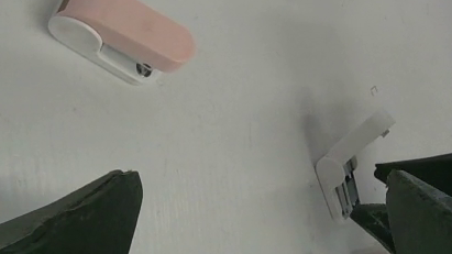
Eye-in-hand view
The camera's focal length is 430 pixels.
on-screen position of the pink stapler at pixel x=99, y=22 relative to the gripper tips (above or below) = above
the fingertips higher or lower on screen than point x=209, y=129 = lower
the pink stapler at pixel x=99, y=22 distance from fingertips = 110 mm
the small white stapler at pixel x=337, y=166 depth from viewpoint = 343 mm
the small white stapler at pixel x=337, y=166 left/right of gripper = right
